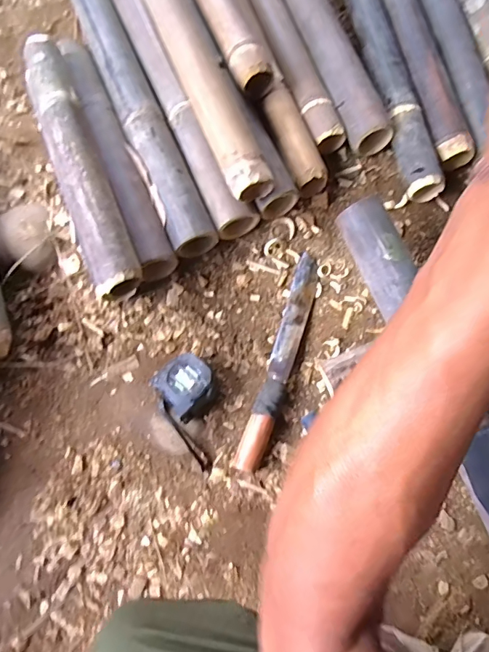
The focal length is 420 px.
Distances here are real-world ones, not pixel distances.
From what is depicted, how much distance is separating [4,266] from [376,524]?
705 mm

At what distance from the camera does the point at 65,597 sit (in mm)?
608

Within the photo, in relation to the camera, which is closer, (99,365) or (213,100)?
(213,100)

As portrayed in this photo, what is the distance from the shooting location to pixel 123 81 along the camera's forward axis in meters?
0.692

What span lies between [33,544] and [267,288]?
501mm

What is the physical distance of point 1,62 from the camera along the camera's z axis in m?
0.824

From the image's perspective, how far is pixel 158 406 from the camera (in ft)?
2.085

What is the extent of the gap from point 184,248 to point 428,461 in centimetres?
54.4

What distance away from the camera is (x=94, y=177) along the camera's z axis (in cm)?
62.0

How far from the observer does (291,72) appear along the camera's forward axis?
0.711 metres

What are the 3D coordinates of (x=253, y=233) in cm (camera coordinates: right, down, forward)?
(1.7, -15.9, 70.5)

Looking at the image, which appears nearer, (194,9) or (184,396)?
(184,396)

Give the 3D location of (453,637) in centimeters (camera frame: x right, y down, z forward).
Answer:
(27.8, 41.1, 56.0)

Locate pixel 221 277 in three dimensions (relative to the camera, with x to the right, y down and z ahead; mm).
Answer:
(-38, -82, 696)

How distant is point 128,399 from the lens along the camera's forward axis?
0.658 meters

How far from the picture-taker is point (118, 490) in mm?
639

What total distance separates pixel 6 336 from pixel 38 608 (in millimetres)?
375

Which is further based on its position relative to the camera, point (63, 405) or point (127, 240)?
point (63, 405)

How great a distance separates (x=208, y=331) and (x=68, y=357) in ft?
0.744

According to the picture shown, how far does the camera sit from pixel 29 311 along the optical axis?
0.707m

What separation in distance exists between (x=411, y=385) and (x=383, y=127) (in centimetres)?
61.5
